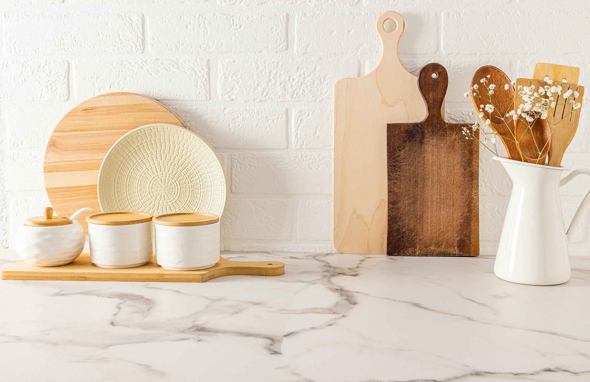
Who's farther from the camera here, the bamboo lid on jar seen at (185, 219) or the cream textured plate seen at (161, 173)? cream textured plate
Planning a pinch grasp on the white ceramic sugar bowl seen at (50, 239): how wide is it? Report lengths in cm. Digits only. 9.9
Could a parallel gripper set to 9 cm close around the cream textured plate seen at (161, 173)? No.
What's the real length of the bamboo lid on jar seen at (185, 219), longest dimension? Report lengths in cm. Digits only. 9.4
